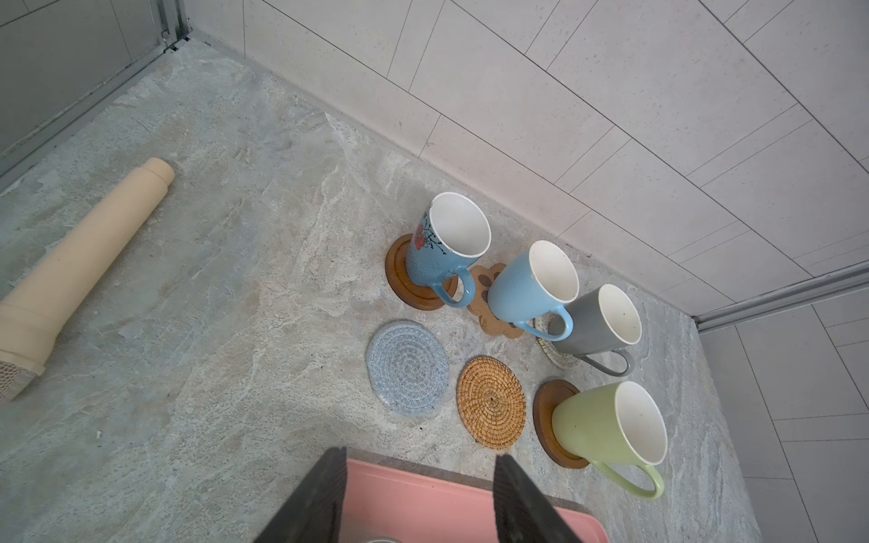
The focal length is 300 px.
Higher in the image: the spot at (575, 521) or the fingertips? the fingertips
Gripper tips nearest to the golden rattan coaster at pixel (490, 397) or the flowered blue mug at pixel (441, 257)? the flowered blue mug
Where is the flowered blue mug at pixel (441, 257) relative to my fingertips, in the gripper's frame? right by 2.8 cm / down by 3.4 cm / forward by 25.3 cm
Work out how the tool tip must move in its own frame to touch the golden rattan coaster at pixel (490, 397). right by 9.6 cm / down by 21.0 cm / forward by 23.5 cm
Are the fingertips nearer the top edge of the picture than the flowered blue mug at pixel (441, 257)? no
